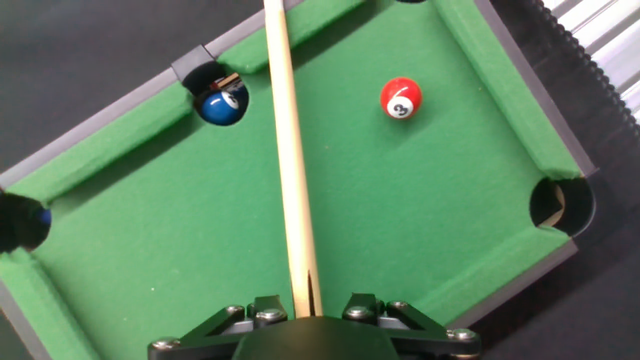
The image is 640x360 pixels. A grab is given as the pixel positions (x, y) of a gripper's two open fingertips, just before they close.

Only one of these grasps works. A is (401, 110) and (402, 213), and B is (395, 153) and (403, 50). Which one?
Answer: B

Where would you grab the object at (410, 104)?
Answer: [[373, 73], [422, 128]]

